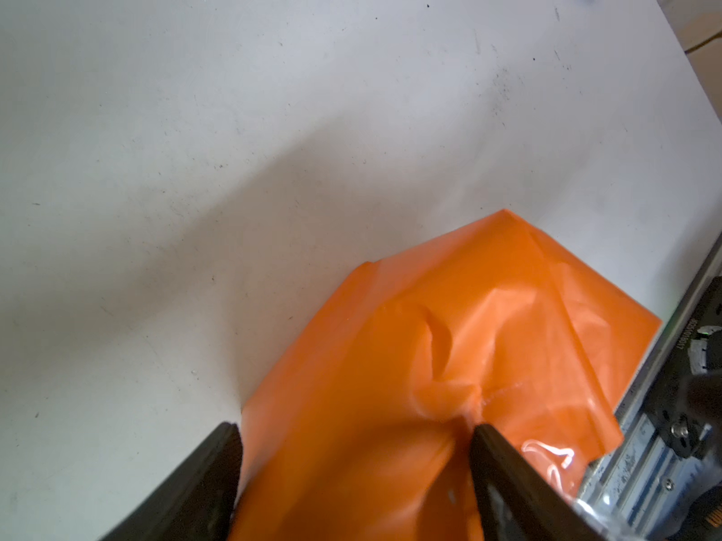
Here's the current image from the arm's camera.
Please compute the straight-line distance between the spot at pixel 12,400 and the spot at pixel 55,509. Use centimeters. About 5.9 cm.
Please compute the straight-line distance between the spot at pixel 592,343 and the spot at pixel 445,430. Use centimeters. About 6.4 cm.
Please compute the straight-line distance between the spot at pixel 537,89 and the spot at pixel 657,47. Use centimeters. About 20.9 cm.
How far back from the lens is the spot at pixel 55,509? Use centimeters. About 15.8 cm.
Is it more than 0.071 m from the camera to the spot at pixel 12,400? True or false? True.
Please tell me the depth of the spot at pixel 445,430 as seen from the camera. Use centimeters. About 8.3 cm.
